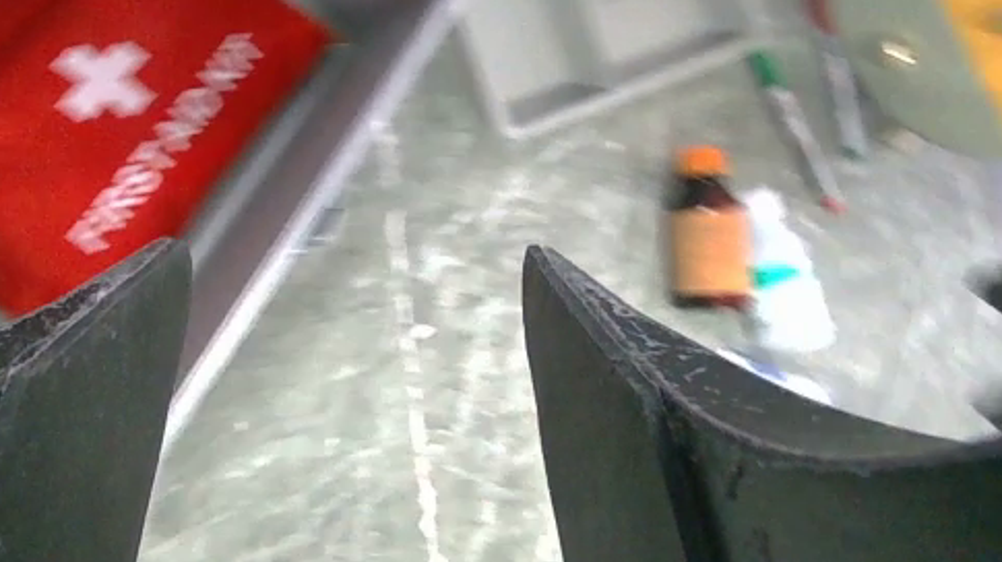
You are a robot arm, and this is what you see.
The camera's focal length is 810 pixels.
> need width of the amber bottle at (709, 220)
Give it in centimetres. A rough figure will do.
5 cm
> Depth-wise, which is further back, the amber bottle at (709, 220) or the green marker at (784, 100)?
the green marker
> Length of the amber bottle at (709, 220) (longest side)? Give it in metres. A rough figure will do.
0.10 m
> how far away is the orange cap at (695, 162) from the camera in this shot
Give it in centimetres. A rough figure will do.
50 cm
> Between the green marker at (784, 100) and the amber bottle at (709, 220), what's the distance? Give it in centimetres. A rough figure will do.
15 cm
